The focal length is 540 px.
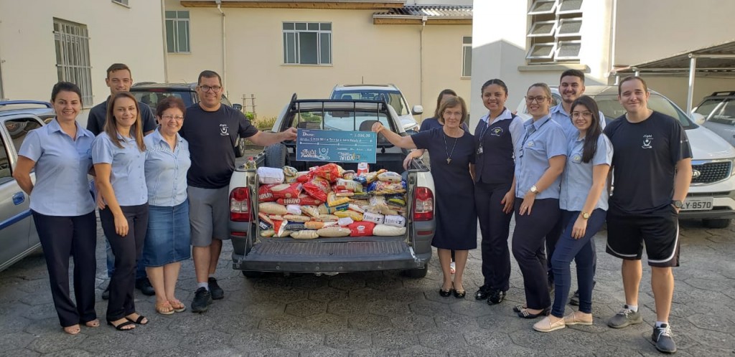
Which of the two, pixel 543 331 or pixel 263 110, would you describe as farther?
pixel 263 110

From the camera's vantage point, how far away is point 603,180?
3.66 metres

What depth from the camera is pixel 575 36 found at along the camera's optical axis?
38.2 ft

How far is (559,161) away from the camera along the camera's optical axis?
3785 millimetres

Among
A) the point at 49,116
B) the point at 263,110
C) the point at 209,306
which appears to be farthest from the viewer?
the point at 263,110

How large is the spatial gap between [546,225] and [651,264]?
29.1 inches

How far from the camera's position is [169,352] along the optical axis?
3.66 m

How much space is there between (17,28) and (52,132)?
7063mm

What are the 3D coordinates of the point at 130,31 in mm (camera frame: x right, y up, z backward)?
(-5913, 3659, -13422)

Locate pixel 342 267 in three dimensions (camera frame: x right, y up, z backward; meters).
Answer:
(-0.18, -0.64, -3.90)

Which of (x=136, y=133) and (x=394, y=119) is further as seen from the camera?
(x=394, y=119)

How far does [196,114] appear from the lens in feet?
14.5

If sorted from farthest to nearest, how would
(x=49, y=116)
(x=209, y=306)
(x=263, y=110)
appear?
(x=263, y=110) → (x=49, y=116) → (x=209, y=306)

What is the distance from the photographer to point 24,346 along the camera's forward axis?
374 cm

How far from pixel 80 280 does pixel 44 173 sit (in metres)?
0.81

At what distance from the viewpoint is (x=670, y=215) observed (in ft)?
12.0

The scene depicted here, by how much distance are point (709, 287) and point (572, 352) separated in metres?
2.07

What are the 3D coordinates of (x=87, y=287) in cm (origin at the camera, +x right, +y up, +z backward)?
(-205, -79, -394)

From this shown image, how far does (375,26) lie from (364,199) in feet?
48.2

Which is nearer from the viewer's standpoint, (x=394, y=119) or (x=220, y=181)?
(x=220, y=181)

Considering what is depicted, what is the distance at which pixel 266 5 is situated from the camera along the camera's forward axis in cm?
1780

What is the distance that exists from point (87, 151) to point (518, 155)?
10.3 feet

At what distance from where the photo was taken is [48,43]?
10.0 m
